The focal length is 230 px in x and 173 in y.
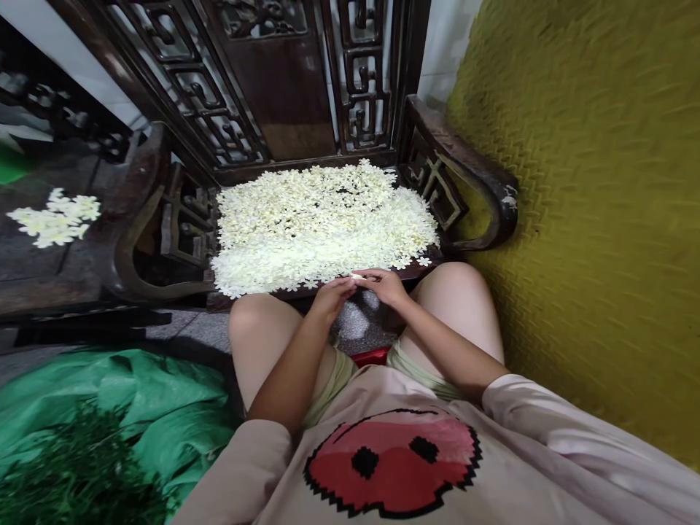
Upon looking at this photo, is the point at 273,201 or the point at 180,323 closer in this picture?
the point at 273,201

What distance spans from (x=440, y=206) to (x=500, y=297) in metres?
0.303

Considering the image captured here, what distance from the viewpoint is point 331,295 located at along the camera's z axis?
1.350 ft

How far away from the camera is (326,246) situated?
534 mm

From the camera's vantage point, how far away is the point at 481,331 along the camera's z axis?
15.07 inches

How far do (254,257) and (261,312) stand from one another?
169 millimetres

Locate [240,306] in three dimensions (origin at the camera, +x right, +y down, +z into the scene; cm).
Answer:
(-19.4, 10.4, 41.7)

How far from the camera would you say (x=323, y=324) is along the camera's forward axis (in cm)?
38.7

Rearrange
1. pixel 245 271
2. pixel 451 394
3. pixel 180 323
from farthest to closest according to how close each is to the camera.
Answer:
pixel 180 323
pixel 245 271
pixel 451 394

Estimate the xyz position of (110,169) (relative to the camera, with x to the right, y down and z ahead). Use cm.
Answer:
(-48.1, -24.8, 48.8)

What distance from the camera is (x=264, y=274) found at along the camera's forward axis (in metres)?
0.526

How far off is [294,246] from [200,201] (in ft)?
0.983

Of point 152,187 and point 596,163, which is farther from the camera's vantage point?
point 152,187

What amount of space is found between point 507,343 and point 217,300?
64.6 centimetres

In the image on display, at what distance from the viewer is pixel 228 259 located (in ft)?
1.705

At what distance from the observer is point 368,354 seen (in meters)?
0.531

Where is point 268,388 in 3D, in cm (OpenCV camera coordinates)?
(-10.9, 22.3, 31.1)

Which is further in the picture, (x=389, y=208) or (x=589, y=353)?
(x=389, y=208)

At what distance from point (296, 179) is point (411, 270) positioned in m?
0.453

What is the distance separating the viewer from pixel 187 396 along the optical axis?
455mm

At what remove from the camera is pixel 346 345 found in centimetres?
80.3

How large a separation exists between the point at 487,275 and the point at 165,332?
109.1 centimetres

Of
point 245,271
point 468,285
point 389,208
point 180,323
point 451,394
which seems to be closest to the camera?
point 451,394
